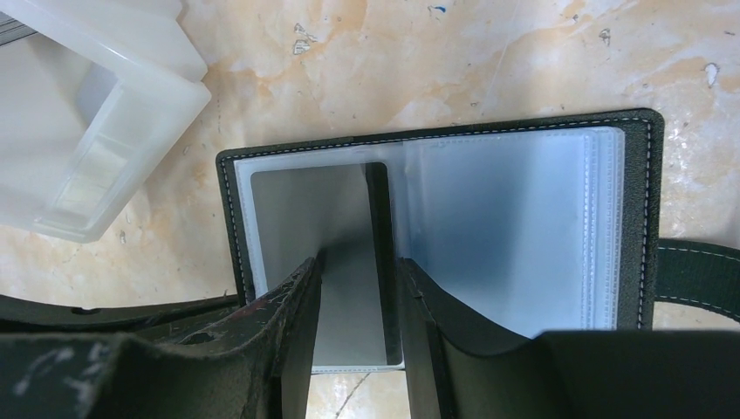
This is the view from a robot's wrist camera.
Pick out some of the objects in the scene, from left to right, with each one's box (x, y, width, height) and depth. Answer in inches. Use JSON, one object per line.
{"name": "clear plastic container", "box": [0, 0, 210, 243], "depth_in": 8.4}
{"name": "black card wallet", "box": [216, 109, 524, 264], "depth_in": 5.2}

